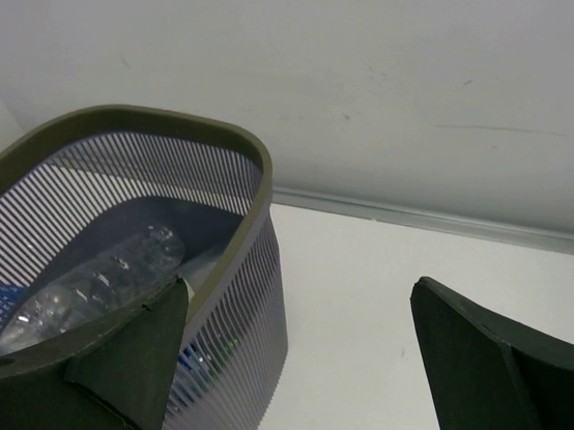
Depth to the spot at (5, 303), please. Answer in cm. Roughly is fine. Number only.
37

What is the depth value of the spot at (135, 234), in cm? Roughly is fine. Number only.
48

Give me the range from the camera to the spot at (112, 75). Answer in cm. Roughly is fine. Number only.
75

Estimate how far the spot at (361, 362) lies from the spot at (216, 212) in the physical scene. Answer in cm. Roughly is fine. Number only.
26

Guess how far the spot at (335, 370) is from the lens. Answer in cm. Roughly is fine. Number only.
50

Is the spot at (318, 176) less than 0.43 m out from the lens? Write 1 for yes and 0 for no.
0

